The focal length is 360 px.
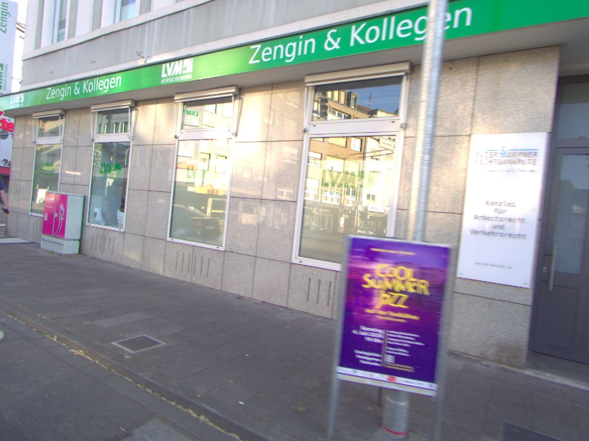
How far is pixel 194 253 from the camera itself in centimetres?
633

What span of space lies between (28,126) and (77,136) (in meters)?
1.12

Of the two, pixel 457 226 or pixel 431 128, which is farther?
pixel 457 226

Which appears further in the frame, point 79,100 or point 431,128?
point 79,100

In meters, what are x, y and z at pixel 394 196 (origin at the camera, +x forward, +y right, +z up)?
(4.56, 1.25, 0.29)

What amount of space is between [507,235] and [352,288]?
191 cm

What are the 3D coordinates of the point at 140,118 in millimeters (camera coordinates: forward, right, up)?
(7410, -3093, 1977)

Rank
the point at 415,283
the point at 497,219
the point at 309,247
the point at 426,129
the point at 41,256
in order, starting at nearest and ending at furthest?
the point at 415,283, the point at 426,129, the point at 497,219, the point at 309,247, the point at 41,256

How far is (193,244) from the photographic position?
641 cm

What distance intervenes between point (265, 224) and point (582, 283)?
4.06 m

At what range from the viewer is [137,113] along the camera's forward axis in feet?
24.4

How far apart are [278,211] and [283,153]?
0.83 meters

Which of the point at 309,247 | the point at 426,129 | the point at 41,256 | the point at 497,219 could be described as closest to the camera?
the point at 426,129

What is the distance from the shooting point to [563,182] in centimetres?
419

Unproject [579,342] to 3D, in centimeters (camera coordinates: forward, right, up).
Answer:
(400, 321, -133)

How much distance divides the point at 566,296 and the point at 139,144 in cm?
741

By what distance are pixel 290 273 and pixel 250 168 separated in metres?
1.73

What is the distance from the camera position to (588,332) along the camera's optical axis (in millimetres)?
3962

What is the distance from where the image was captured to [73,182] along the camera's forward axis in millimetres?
8709

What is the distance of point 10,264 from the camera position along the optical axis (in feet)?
22.2

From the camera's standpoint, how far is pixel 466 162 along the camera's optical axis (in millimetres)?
4094

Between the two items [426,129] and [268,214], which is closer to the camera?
[426,129]

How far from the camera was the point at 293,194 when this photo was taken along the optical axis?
5.35 m
